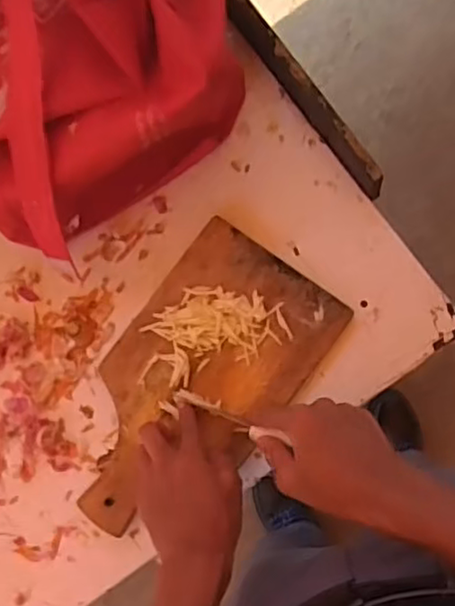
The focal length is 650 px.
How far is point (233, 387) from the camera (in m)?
0.600
